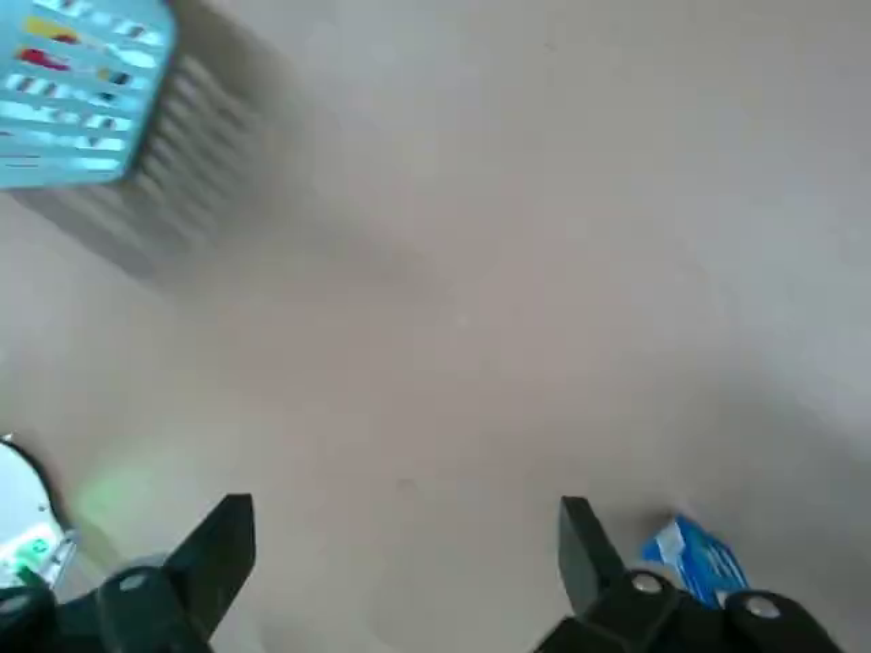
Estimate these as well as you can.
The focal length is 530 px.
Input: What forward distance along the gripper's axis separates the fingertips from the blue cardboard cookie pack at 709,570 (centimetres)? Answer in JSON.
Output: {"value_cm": 23.5}
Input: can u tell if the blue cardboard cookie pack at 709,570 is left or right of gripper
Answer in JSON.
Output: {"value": "right"}
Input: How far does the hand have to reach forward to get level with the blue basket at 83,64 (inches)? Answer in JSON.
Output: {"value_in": 9.3}
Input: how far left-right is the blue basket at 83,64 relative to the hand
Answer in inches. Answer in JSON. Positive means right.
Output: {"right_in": -9.6}
